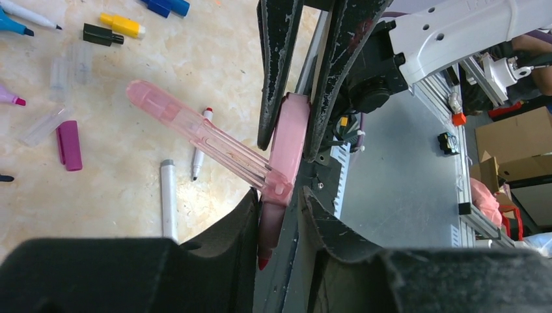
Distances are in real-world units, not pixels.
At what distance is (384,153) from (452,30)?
27.4 cm

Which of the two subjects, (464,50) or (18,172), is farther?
(464,50)

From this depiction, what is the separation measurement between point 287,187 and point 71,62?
25.2cm

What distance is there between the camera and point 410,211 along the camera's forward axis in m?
0.53

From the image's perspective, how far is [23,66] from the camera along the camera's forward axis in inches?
9.15

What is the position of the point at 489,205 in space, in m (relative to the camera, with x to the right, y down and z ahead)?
(0.963, 0.226, 1.284)

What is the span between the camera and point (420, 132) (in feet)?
2.15

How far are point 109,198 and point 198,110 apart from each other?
5.19 inches

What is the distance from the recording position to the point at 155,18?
0.32 metres

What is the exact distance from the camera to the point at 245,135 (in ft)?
1.16

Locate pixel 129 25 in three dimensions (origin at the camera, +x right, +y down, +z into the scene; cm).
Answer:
(-15.6, -13.4, 28.6)

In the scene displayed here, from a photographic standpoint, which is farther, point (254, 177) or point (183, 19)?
point (183, 19)

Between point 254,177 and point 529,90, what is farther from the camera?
point 529,90

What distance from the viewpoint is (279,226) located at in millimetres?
123

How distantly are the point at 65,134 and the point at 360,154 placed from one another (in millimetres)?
408

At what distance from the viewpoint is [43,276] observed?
0.03 meters

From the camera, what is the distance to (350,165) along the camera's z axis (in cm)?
46.1

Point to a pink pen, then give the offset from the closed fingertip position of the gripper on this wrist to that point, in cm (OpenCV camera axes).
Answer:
[290,127], offset (0.4, -3.1, -3.2)
